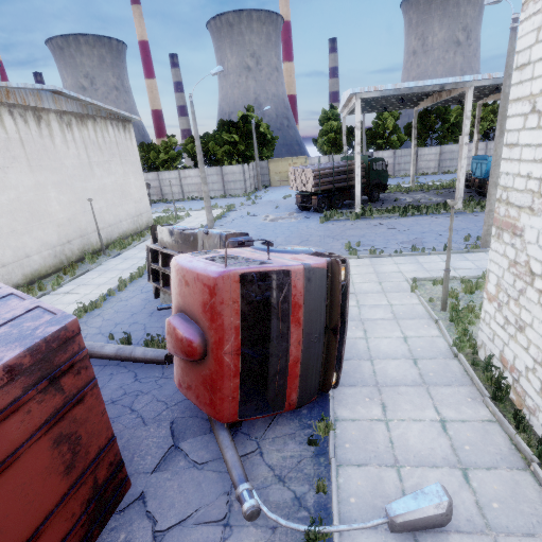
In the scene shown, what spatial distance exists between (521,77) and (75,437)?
8.99 meters

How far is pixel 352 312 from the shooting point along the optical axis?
10.6 m

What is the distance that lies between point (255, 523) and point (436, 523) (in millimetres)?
2469

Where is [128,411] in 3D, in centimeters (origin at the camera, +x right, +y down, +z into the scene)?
(-305, 302, 741)

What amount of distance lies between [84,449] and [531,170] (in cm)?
814

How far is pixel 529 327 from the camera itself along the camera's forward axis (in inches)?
229

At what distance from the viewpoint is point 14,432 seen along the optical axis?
12.3 ft

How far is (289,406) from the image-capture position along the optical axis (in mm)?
6474

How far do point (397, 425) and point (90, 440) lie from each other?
201 inches

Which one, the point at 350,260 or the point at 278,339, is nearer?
the point at 278,339

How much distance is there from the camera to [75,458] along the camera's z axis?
4.54m

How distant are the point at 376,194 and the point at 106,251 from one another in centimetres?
2172

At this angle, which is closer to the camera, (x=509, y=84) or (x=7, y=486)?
(x=7, y=486)

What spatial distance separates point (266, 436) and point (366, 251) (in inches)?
467

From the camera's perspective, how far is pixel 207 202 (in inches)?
986

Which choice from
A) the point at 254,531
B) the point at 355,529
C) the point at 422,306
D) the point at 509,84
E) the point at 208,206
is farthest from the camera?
the point at 208,206

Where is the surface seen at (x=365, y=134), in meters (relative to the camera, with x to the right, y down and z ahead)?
(13.67, -19.65, 48.55)

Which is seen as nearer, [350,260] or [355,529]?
[355,529]

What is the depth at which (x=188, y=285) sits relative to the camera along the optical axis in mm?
6057

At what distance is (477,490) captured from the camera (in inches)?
193

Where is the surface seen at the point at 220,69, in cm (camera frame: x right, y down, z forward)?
(-319, -1284, 2195)

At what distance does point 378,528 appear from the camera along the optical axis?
4.57 m

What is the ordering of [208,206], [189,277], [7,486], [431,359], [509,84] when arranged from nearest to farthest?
[7,486], [189,277], [431,359], [509,84], [208,206]
